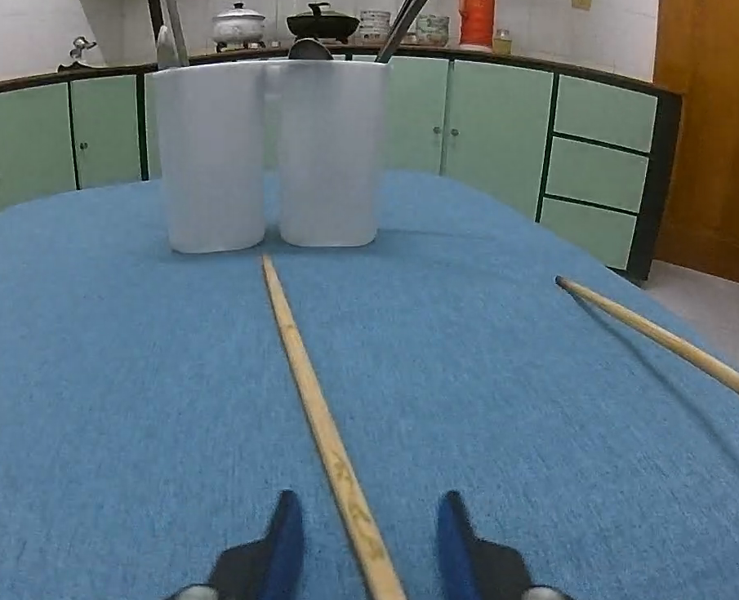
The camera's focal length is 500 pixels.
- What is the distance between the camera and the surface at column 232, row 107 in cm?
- 27.7 cm
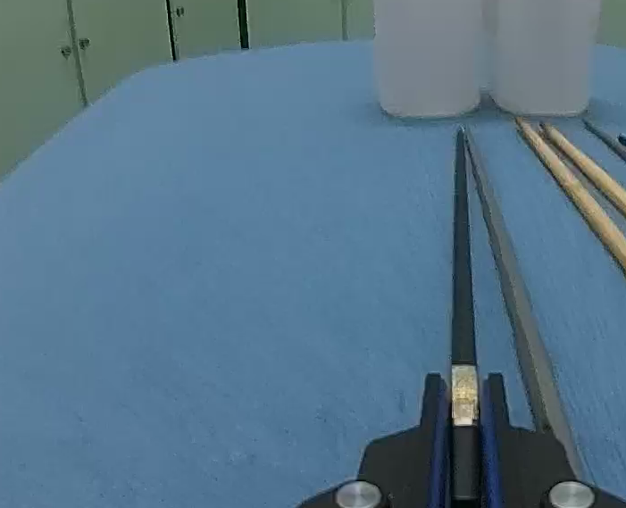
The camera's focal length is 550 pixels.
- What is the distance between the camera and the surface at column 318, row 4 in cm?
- 190.1 cm
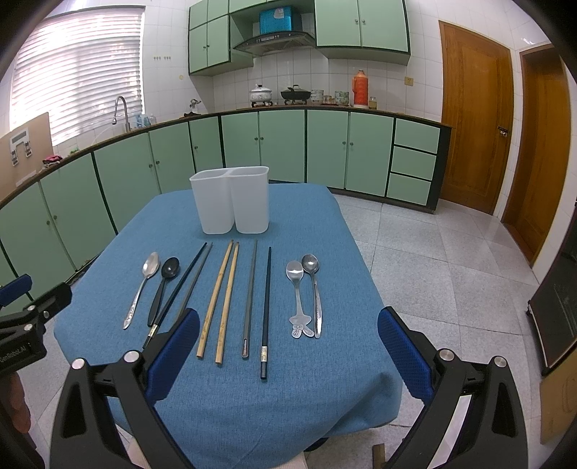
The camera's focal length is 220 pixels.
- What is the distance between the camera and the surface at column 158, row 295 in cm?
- 29.5 cm
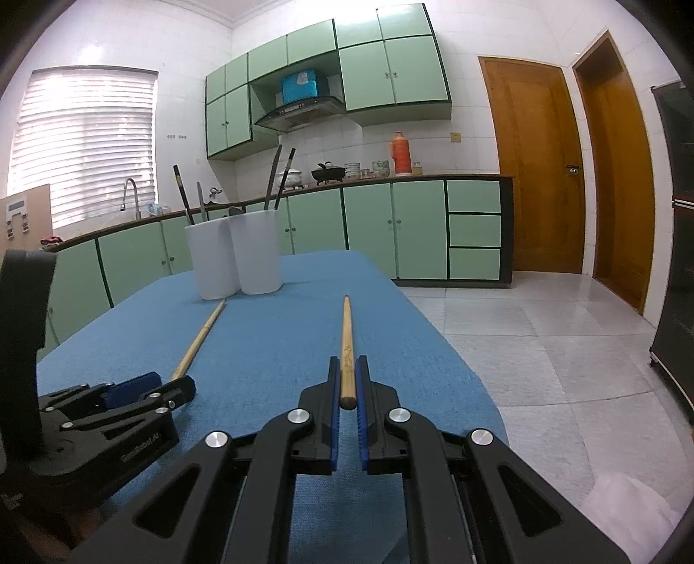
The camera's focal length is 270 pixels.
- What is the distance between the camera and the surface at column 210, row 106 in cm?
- 192.5 cm
